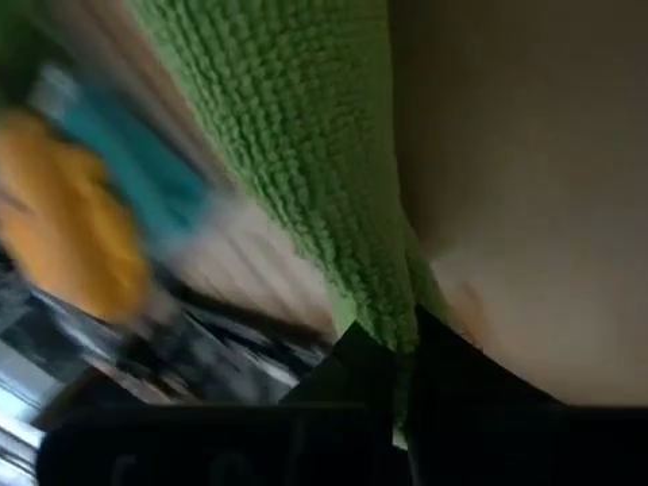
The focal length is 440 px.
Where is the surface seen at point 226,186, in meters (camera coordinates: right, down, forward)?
(-0.054, -0.031, 0.248)

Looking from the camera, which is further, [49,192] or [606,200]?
[49,192]

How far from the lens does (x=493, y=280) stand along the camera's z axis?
0.159 meters

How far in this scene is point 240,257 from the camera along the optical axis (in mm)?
319

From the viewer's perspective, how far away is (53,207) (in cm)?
23.1

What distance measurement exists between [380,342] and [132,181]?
205 mm

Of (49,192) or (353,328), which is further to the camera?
(49,192)

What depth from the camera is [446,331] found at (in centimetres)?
8.2

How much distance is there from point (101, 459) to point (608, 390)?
185 mm

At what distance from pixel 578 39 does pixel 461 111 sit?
35 mm

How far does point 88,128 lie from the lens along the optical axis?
235 millimetres

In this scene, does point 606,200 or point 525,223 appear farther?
point 525,223

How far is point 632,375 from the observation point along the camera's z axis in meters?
0.147

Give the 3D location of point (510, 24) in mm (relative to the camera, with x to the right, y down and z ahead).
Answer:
(42, -48, 94)

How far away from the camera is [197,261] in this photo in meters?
0.404

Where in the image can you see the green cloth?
[315,162]

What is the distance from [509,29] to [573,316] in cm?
10.0

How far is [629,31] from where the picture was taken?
0.080 metres
